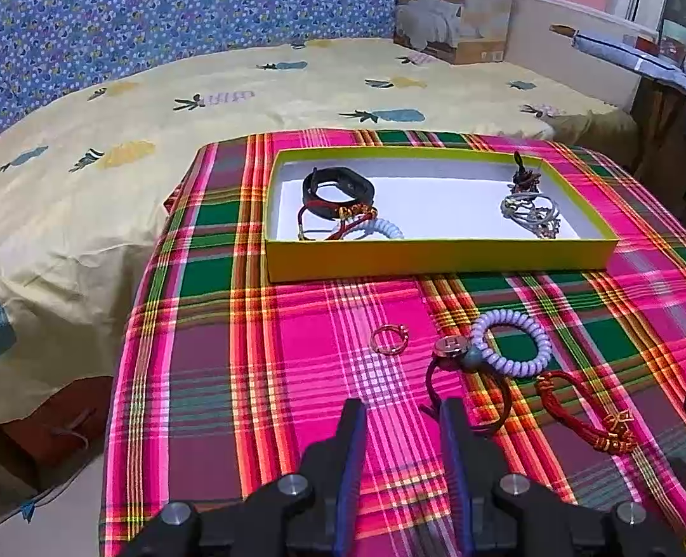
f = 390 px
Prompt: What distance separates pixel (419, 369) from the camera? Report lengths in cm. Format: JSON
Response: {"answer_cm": 21.0}

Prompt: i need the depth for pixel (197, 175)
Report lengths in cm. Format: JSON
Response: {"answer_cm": 37.9}

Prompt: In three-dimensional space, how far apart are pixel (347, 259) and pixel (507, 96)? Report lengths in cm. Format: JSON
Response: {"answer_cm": 100.0}

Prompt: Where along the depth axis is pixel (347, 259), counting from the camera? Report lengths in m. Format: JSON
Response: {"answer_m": 0.252}

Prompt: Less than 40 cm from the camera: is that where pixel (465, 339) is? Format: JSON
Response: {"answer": true}

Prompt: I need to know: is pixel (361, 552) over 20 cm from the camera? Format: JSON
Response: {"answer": false}

